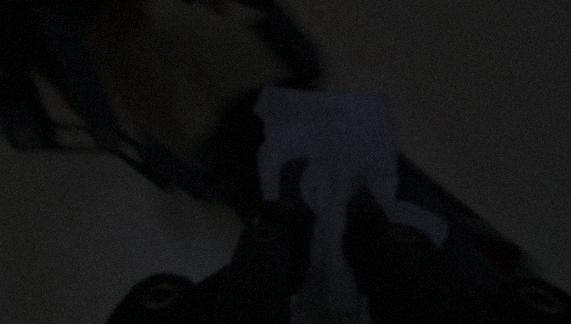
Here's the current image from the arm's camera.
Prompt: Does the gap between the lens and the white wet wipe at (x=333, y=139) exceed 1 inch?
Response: yes

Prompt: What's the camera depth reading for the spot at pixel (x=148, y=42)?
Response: 8.2 inches

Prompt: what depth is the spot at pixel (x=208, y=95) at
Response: 7.3 inches

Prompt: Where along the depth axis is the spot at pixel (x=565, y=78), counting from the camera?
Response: 7.3 inches

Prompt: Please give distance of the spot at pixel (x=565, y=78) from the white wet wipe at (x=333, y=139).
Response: 7.3 inches

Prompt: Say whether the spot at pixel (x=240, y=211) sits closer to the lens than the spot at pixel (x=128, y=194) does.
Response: yes

